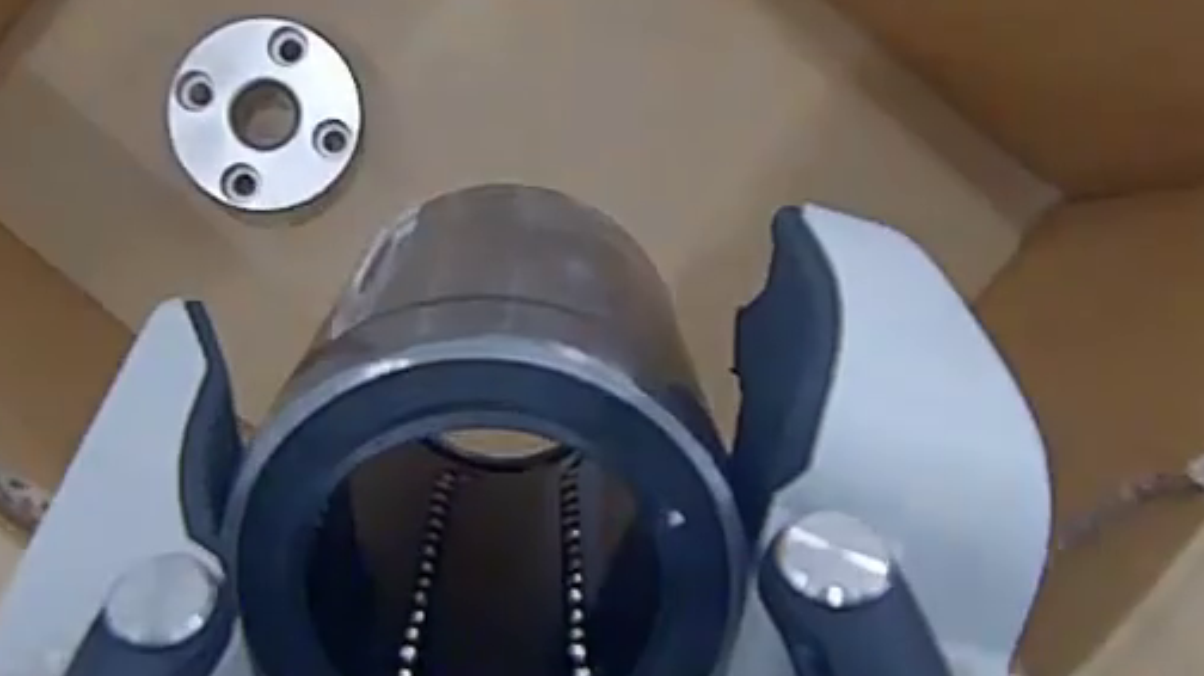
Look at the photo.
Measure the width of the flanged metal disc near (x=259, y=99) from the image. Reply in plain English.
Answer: Somewhere near 5.6 cm.
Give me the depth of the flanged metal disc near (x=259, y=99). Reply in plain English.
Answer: Its depth is about 34.2 cm.
